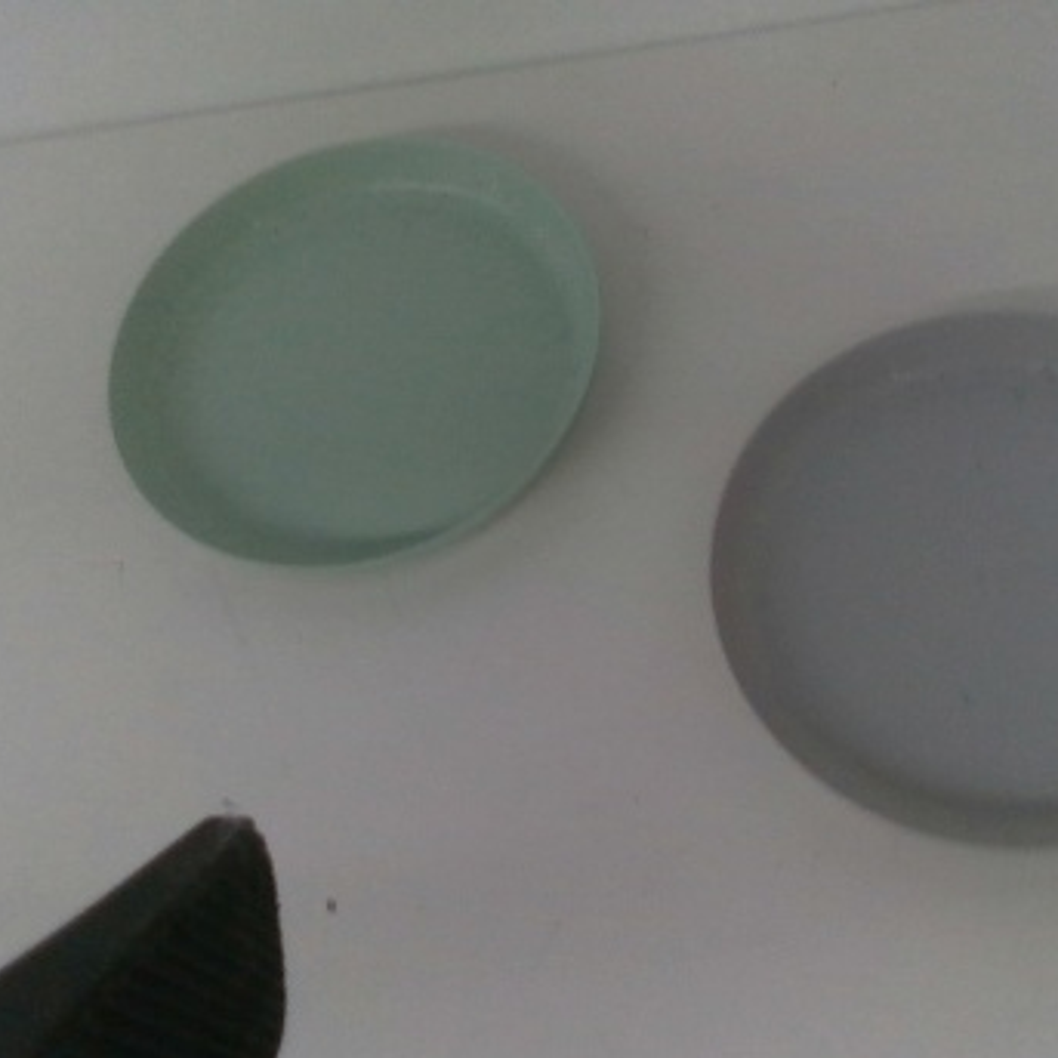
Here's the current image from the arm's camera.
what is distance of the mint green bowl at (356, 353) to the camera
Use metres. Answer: 0.547 meters or so.
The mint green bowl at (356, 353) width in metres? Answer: Looks like 0.192 meters.
